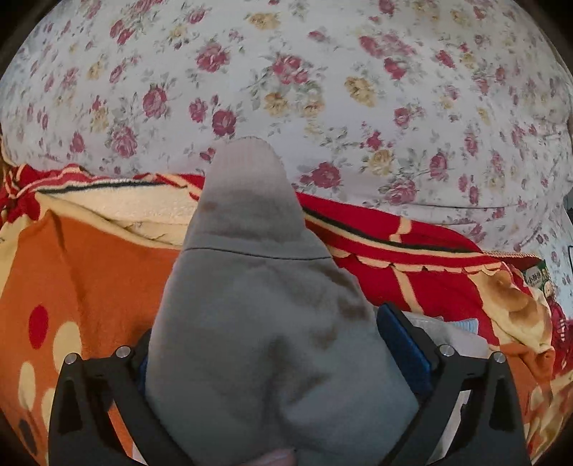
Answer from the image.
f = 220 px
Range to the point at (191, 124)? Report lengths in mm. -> 142
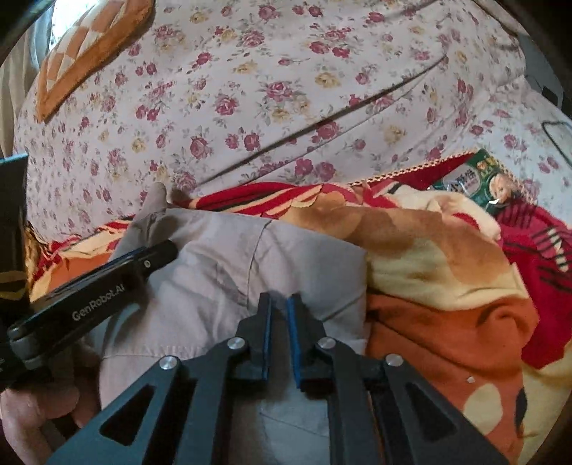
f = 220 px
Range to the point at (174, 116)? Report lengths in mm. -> 223
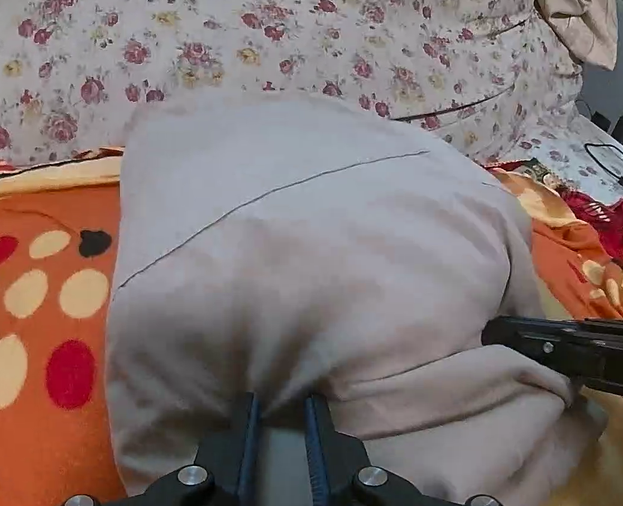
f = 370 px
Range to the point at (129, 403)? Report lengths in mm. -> 95
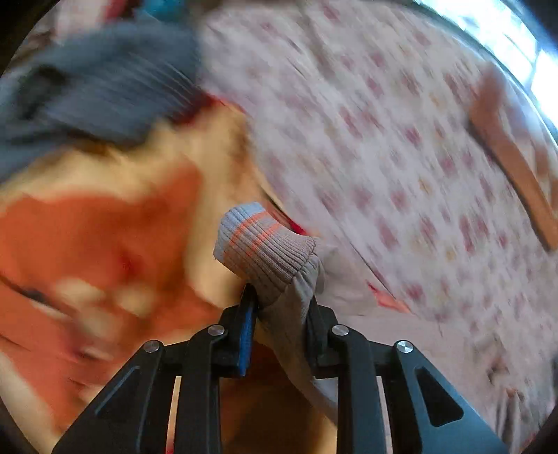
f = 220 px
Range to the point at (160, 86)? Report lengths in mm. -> 144
